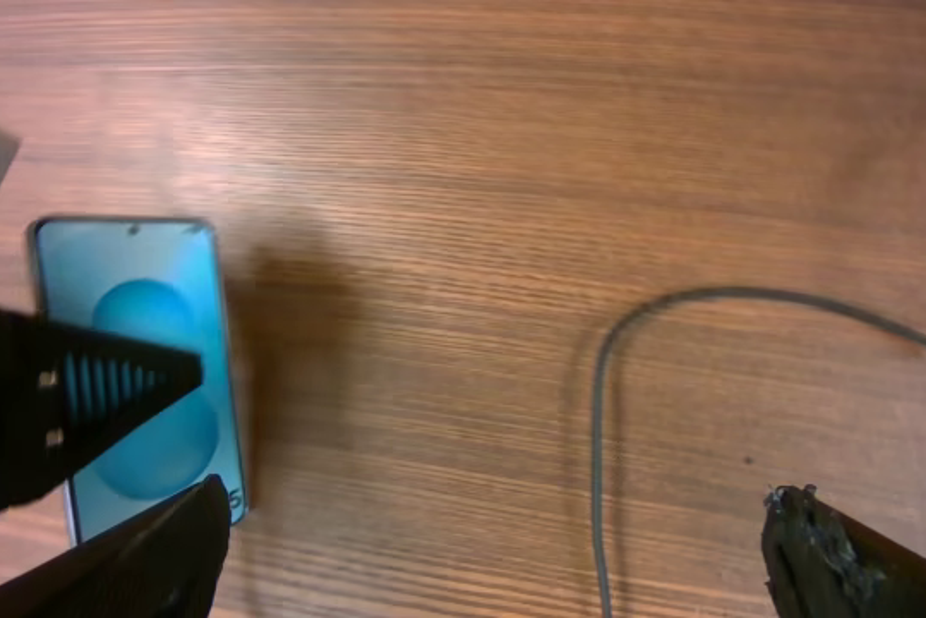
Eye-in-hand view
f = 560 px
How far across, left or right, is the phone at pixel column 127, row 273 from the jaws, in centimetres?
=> 15.8 left
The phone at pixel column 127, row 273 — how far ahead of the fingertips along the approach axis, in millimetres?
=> 146
